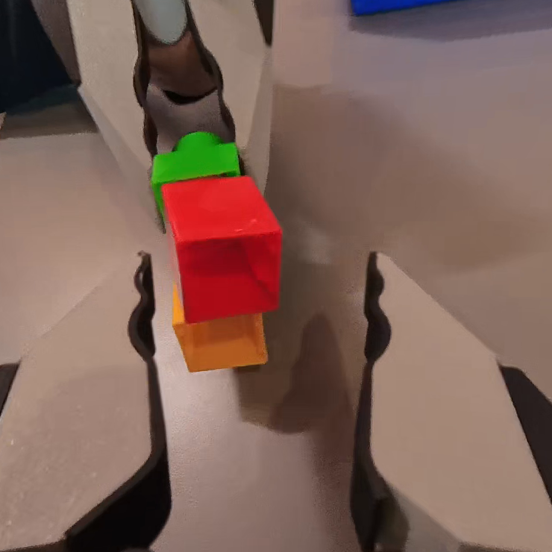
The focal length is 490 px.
Operator: Distance of the spot at 457,439 from the lens?
Robot: 3.0 inches.
Operator: How far is the spot at 279,50 from where the picture was taken?
Robot: 13.4 inches.
Operator: Out of the spot at 360,346 and the spot at 37,437, which one is the farther away?
Robot: The spot at 360,346.
Operator: Which is nearer to us in this shot, the spot at 442,526 or the spot at 546,352?
Robot: The spot at 442,526.
Operator: Between the spot at 442,526 and the spot at 279,50, what's the distance?
Robot: 13.2 inches.
Operator: Tell me how far into the scene the spot at 207,348 sits, measured from the camera.
Robot: 6.9 inches.
Operator: need distance the spot at 360,346 to the spot at 37,437
Robot: 6.1 inches.
Operator: Tell me the distance between the spot at 457,439 and the spot at 546,352.
Robot: 5.5 inches.
